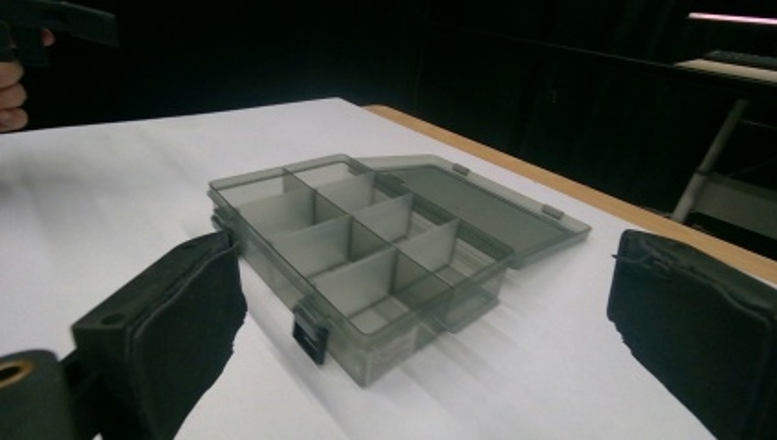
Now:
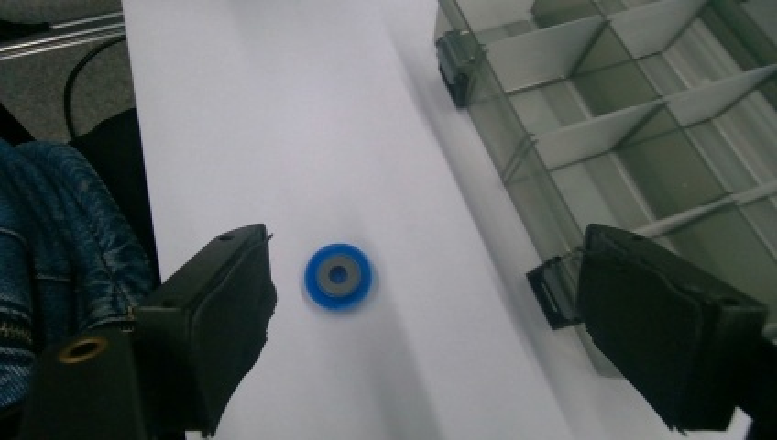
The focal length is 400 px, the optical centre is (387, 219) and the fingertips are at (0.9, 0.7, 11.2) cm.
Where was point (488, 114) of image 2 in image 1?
[261, 260]
